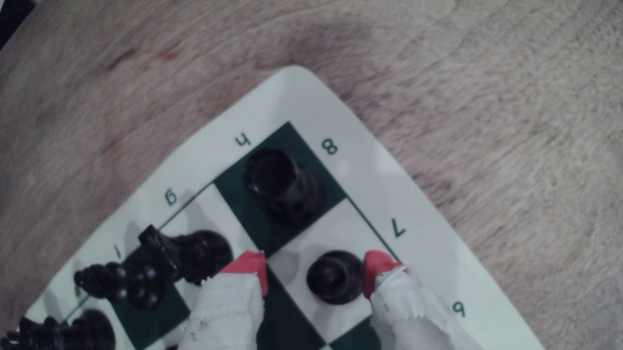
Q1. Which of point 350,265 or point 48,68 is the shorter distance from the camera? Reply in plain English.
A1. Point 350,265, I think.

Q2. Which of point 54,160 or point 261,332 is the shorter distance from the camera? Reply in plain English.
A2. Point 261,332, I think.

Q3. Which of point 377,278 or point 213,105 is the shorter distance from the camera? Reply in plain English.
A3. Point 377,278, I think.

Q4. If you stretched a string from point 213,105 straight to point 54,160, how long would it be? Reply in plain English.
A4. They're about 10.9 cm apart.

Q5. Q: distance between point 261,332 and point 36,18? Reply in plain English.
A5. I get 32.5 cm.

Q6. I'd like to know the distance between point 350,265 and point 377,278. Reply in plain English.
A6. Estimated: 2.1 cm.

